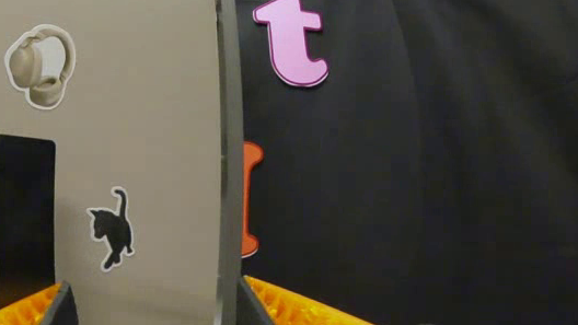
Operator: Along the viewing direction, how far away is pixel [246, 137] in cm? Number only.
Robot: 81.3
Operator: What distance is there between pixel [314, 293] and pixel [280, 198] in cm? Number only.
Robot: 29.4
Operator: I want to know how far pixel [280, 198] is from the camera. Give it in cm. Number only.
Robot: 82.4
Operator: Pixel [246, 137] from pixel [415, 222], distance in cm? Number only.
Robot: 52.3
